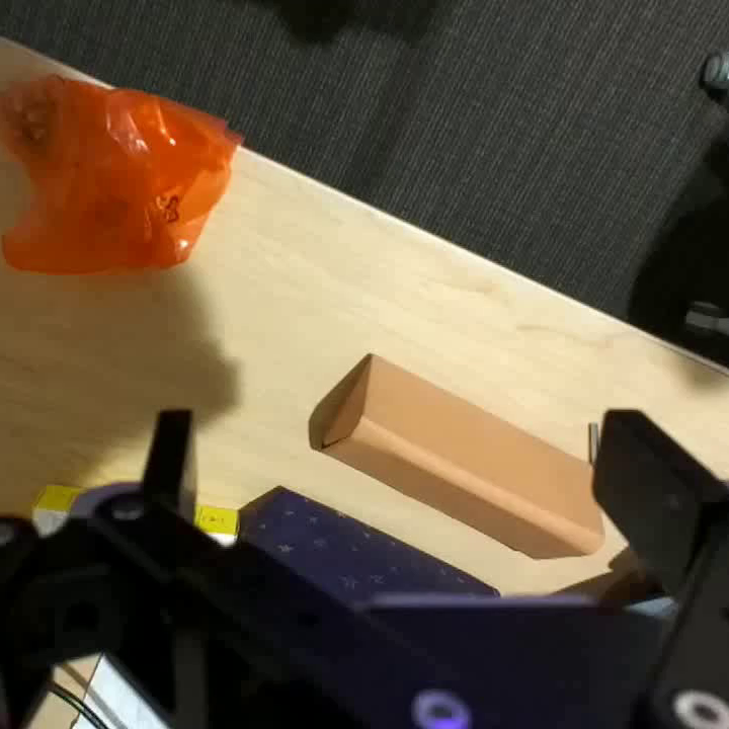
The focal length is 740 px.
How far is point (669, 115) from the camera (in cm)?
112.8
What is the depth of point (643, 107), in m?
1.125
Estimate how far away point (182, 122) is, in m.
0.425
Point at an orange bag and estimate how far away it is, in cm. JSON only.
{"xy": [124, 155], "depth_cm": 41.7}
